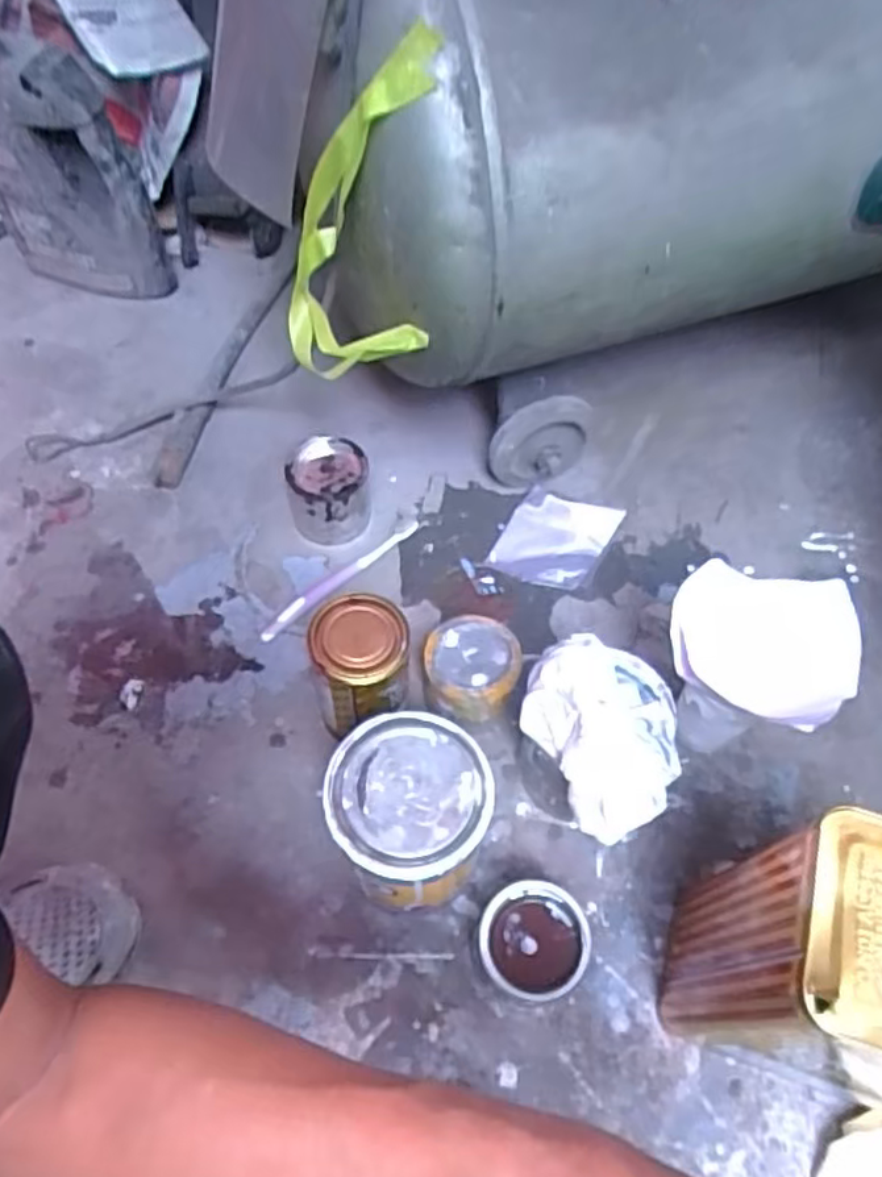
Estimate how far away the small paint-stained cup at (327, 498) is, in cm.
76.4
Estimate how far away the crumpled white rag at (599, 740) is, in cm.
56.3
